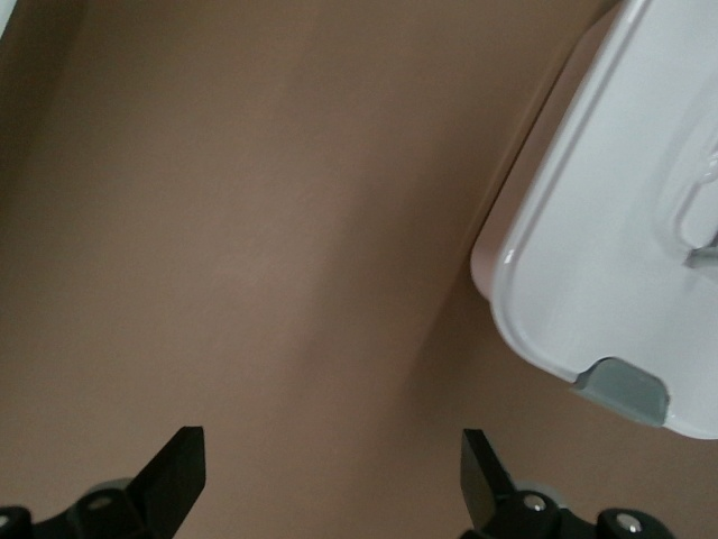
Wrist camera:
how far away is the spot at (192,279) from the camera in this shot
In cm, please. Answer in JSON. Answer: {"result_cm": 35.6}
Give me the range from the camera to the spot at (84,291). In cm, please. Answer in JSON. Answer: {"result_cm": 34.8}
I'd like the distance from the camera to the spot at (554,425). In cm, please. Answer in JSON. Answer: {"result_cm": 39.6}
please estimate depth for the spot at (92,194)
In cm, please. Answer in JSON. Answer: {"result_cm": 33.1}
Say the depth of the spot at (157,218). In cm, please. Answer in JSON. Answer: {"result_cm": 34.0}
In the actual world, the spot at (629,174) is how far from the spot at (92,194)? In cm, please. Answer in JSON. Answer: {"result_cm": 37.8}
